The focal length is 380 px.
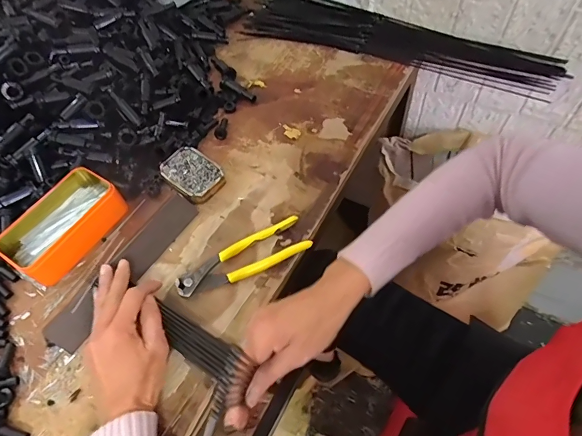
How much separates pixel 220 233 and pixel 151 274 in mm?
97

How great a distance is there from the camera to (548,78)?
0.58 meters

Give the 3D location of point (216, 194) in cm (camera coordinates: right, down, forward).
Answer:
(-10.3, -3.3, 52.8)

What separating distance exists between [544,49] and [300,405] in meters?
0.95

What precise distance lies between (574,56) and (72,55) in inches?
29.46

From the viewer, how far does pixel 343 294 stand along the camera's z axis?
14.33 inches

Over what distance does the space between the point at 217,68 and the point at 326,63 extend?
0.608ft

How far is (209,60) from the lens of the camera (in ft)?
2.17

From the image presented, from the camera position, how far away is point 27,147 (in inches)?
20.04

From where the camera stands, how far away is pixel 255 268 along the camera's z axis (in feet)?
1.50

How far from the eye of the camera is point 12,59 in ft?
1.75

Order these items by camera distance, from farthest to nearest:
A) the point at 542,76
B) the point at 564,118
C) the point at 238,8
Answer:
1. the point at 238,8
2. the point at 564,118
3. the point at 542,76

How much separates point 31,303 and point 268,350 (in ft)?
1.05

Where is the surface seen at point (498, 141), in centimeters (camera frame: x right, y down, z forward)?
(20.9, -7.7, 38.5)

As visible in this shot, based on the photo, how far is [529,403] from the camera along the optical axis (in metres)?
0.27

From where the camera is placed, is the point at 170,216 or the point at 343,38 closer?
the point at 170,216

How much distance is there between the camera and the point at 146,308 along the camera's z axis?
40.9 cm

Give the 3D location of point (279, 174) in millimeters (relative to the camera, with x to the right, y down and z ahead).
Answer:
(-16, -61, 540)

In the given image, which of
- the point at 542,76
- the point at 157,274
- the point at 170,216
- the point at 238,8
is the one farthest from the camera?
the point at 238,8

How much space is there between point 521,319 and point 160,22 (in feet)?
3.85

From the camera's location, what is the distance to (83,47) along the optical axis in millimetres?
573

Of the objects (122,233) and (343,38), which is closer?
(122,233)
